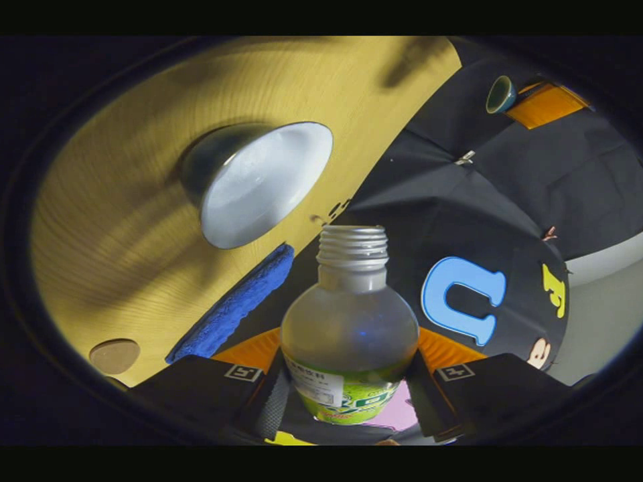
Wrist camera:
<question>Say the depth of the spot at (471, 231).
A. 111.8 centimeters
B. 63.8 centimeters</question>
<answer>B</answer>
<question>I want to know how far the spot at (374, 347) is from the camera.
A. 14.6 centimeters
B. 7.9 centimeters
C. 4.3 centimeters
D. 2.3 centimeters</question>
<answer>B</answer>
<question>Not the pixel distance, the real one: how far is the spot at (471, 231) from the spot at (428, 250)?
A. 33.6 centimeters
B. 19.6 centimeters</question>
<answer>B</answer>
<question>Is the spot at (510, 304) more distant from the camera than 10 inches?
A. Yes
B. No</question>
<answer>A</answer>
